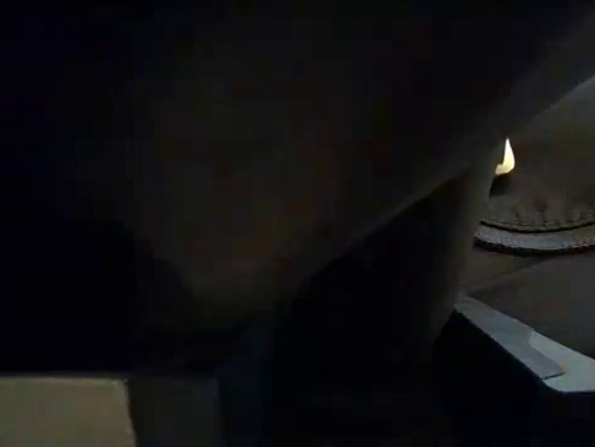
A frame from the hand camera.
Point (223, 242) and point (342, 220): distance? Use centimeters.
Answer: About 2.0 centimetres
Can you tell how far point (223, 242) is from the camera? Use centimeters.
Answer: About 6.6 centimetres
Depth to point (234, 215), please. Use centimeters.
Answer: About 6.4 centimetres
